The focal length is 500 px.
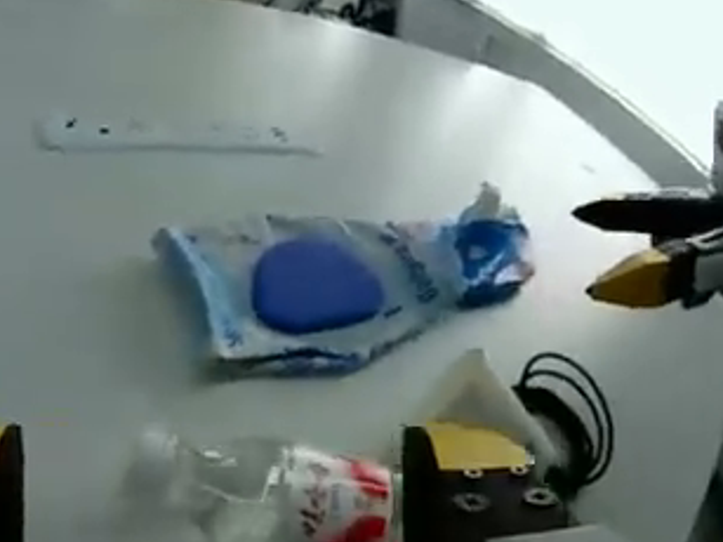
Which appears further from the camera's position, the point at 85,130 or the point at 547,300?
the point at 547,300

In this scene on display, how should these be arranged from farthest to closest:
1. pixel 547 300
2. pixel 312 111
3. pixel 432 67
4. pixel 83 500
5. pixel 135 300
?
pixel 432 67 → pixel 312 111 → pixel 547 300 → pixel 135 300 → pixel 83 500

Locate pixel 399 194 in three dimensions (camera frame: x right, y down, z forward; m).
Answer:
(0.038, -0.074, 0.493)

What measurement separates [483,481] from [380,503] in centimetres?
12.9

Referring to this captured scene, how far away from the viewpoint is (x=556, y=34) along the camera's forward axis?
90.48 inches

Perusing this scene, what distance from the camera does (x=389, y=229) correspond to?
16.33 inches

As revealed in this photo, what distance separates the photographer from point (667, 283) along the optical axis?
27.7 cm

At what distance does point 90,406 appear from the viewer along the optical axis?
0.730ft

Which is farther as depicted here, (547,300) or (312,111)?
(312,111)

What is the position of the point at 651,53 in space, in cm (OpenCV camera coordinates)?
(144.5, -92.0, 192.5)

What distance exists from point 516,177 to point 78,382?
0.583 metres

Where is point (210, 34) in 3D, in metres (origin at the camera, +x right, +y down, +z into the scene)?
(-0.209, -0.341, 0.640)

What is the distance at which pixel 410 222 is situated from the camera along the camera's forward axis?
0.458m

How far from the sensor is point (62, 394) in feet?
0.719

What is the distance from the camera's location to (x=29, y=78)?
0.395 m

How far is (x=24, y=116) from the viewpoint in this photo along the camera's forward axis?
35.4cm

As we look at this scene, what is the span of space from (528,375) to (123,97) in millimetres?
450

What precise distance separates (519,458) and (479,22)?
2.156 meters

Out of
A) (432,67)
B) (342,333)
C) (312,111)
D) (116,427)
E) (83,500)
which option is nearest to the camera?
(83,500)

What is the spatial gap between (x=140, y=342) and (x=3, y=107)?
28.5 cm

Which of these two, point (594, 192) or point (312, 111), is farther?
point (594, 192)

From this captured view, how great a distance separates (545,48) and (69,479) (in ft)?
8.717

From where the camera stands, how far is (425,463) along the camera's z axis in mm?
98
